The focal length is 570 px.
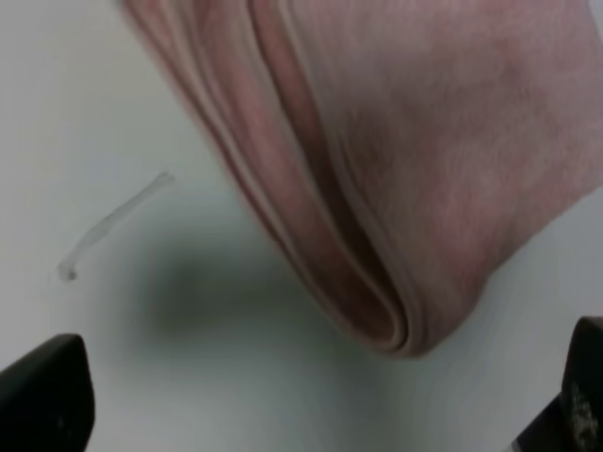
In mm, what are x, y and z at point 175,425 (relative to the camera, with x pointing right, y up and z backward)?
(-47, -75, -215)

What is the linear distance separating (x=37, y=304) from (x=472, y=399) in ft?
0.656

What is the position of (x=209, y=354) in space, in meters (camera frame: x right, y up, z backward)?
(-0.035, -0.050, -0.219)

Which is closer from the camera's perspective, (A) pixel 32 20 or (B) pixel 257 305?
(A) pixel 32 20

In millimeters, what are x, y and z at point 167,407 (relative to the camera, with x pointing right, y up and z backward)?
(-49, -68, -213)

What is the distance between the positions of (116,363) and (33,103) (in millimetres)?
92

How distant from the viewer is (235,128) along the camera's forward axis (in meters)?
0.202

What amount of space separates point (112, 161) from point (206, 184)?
0.033 m

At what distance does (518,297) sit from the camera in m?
0.288

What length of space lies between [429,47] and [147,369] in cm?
16.4

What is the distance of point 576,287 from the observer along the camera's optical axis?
0.996 feet

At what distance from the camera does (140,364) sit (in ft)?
0.679

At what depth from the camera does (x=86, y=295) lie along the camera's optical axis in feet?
0.647

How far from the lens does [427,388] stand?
26.7 centimetres

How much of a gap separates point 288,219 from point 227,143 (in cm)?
3.5

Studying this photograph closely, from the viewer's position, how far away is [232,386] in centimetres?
22.4

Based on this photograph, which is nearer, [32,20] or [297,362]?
[32,20]

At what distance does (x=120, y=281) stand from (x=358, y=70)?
0.116 m

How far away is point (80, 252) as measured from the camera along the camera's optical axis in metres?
0.196

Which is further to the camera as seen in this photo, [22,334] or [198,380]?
[198,380]

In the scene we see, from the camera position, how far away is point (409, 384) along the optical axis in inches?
10.30
